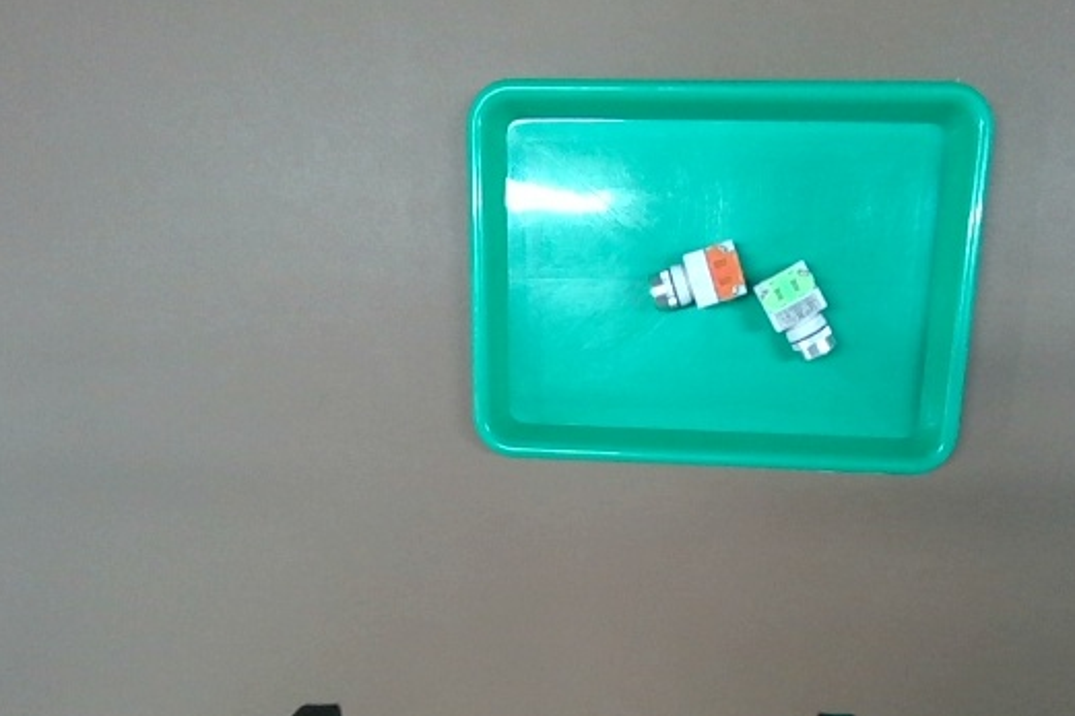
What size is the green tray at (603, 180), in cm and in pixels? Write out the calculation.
Real size ≈ 33.7 cm
Edge pixels: (474, 274), (975, 277)
Size in the image = √((975 − 474)² + (277 − 274)²) = 501 px
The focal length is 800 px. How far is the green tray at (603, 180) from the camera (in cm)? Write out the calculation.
Depth = focal length × real size / size in the image = 800 × 33.7 / 501 = 53.8 cm
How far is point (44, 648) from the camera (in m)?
0.677
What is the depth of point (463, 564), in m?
0.626
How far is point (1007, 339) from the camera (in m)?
0.552
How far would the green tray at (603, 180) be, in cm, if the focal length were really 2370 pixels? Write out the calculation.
Depth = focal length × real size / size in the image = 2370 × 33.7 / 501 = 159.4 cm
